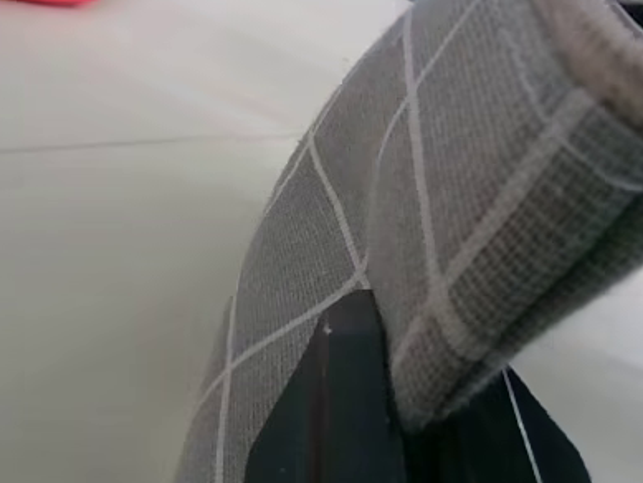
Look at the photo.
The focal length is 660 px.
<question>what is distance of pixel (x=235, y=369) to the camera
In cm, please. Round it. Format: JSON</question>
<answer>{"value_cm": 12}</answer>
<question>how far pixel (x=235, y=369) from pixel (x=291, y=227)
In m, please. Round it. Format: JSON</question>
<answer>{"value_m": 0.03}</answer>
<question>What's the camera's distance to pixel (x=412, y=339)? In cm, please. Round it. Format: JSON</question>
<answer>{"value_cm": 7}</answer>
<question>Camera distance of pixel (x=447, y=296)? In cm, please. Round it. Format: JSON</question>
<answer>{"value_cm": 6}</answer>
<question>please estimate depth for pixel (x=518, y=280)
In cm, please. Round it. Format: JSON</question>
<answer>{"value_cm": 6}</answer>
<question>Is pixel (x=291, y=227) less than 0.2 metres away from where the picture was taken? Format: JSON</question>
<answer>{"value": true}</answer>
